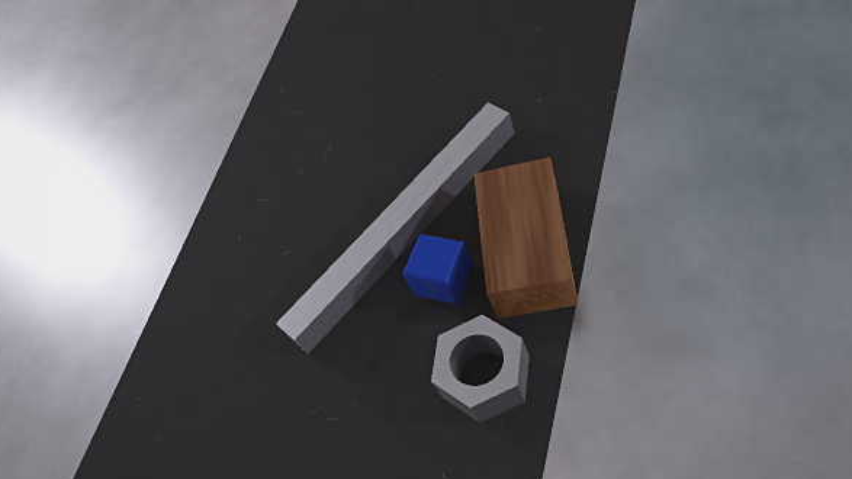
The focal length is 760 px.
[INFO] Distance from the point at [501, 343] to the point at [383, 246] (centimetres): 8.6 centimeters
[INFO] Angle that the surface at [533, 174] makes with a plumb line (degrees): 90°
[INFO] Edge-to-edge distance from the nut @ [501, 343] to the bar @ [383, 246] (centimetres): 6.0 centimeters
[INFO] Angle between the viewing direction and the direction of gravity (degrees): 36°
